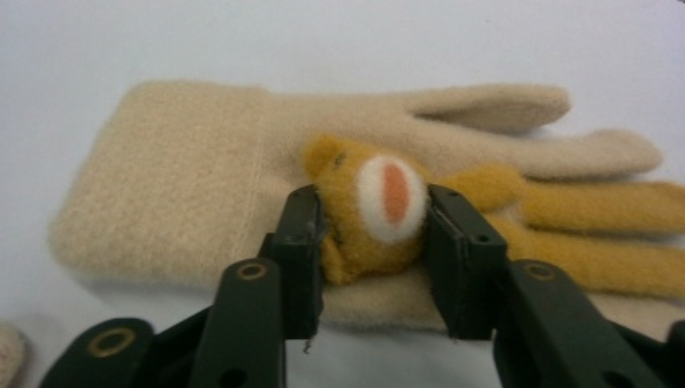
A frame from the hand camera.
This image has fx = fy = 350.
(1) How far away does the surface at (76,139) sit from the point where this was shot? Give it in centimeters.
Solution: ~13.4 centimeters.
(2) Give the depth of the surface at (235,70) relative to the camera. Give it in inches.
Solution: ~6.1 inches.
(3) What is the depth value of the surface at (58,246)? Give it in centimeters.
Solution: ~9.9 centimeters.
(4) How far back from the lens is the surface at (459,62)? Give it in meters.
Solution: ~0.166 meters.
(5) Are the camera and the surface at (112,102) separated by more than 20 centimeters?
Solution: No.
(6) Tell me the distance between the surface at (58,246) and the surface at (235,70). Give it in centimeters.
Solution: ~9.5 centimeters.
